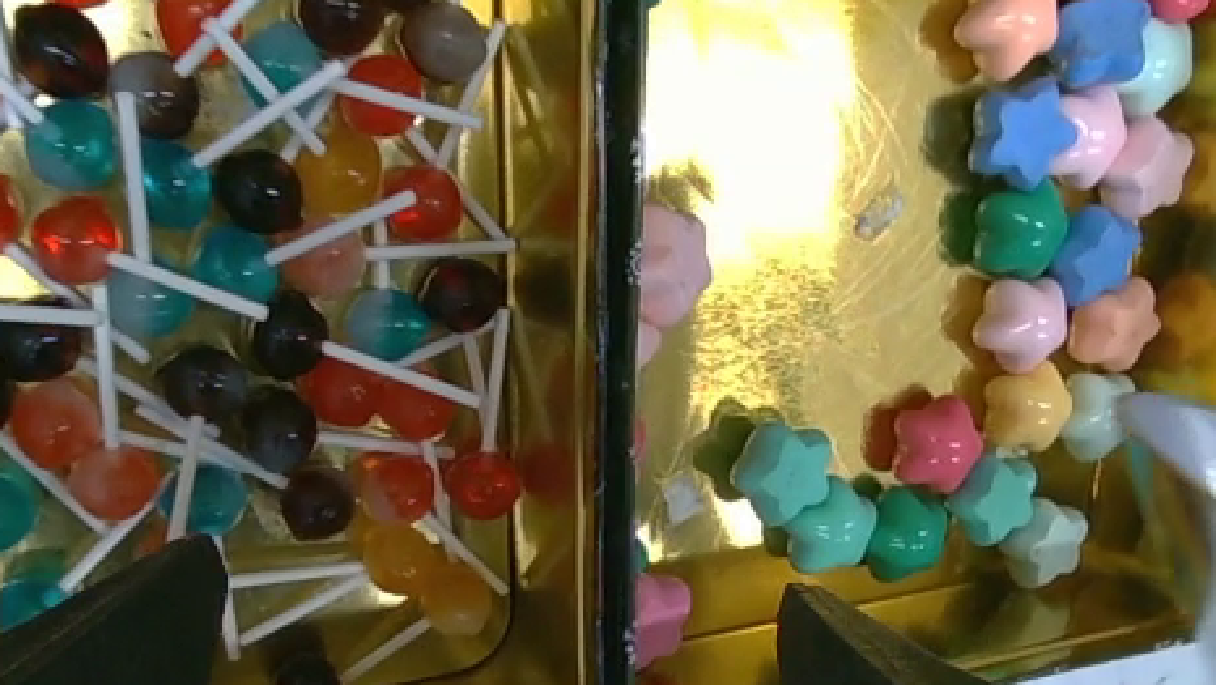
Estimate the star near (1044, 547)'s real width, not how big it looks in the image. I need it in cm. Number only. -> 2.4
